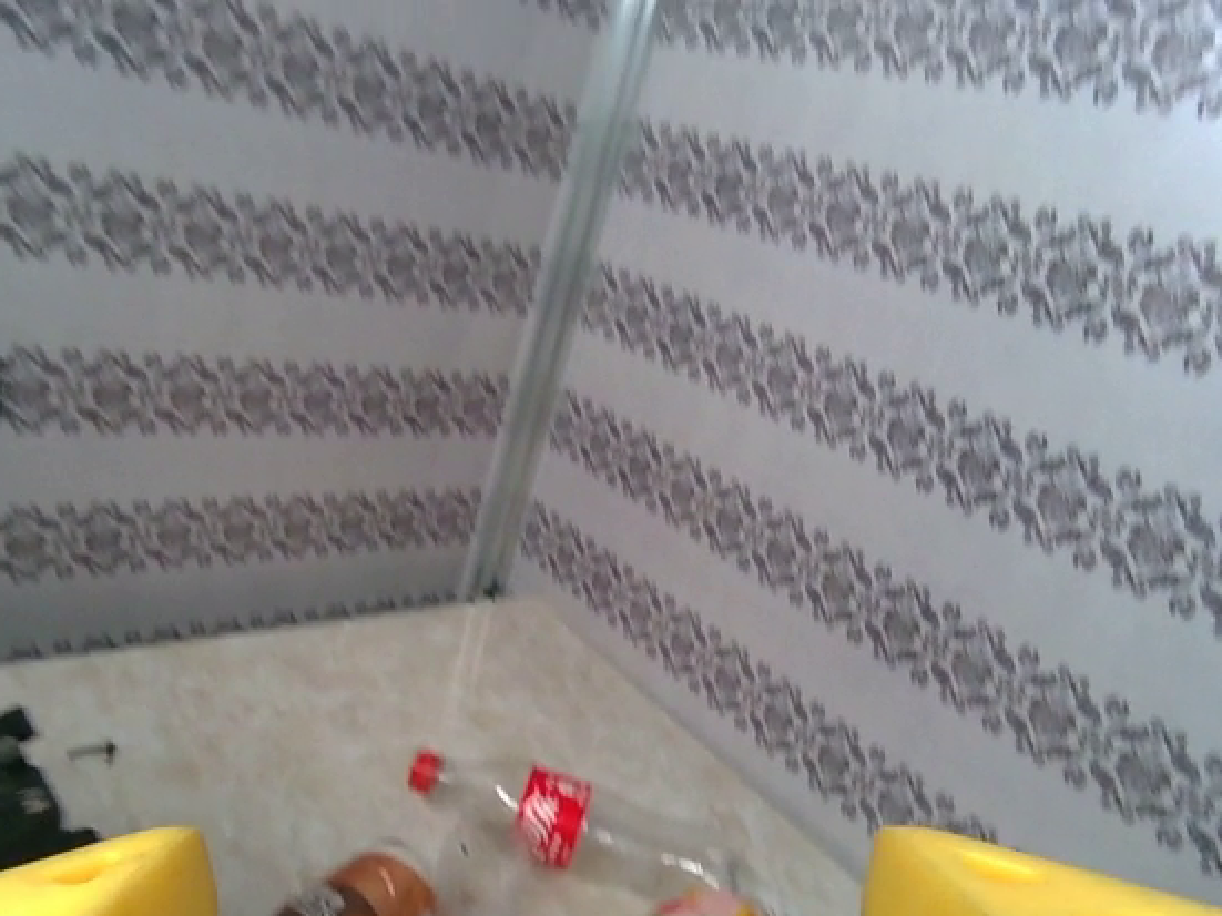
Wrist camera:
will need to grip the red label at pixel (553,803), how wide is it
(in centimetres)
4

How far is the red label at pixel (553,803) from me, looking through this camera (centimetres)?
60

